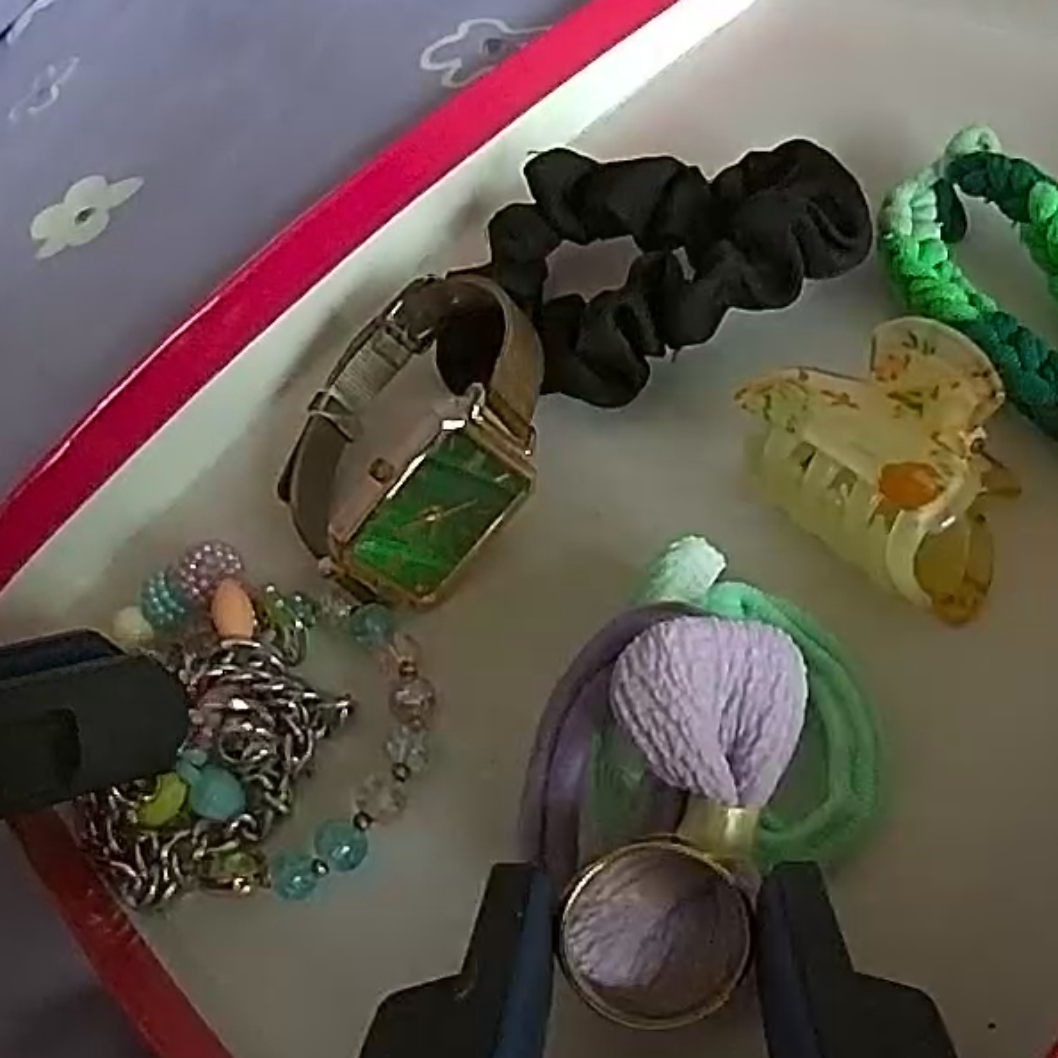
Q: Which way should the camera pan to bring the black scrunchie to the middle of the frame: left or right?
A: right
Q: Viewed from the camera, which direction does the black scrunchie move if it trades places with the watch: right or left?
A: left
